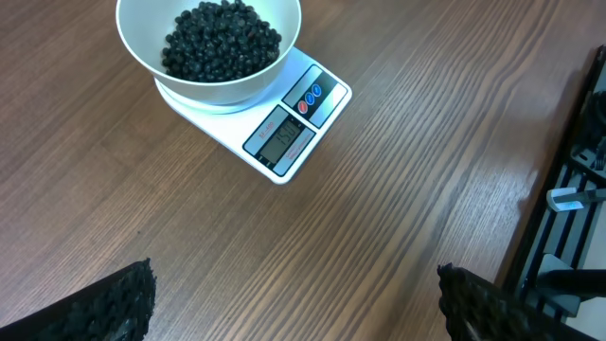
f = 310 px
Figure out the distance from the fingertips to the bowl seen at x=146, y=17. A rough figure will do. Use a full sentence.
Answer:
The bowl seen at x=146, y=17 sits 13 inches from the gripper's fingertips.
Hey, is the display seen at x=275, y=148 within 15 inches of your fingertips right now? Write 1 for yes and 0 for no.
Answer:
1
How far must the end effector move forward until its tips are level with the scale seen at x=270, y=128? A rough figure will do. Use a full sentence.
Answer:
The remaining forward travel before the fingers are even with the scale seen at x=270, y=128 is 10 inches.
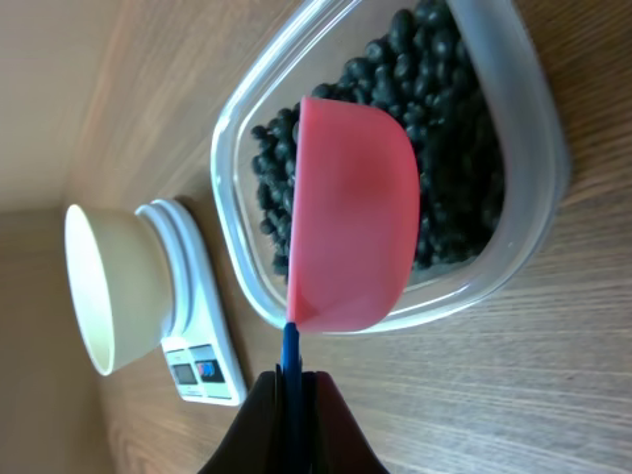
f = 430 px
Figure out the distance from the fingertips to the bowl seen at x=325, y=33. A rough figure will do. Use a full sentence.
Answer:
The bowl seen at x=325, y=33 sits 5 inches from the gripper's fingertips.
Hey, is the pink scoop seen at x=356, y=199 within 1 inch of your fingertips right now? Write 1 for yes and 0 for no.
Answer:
0
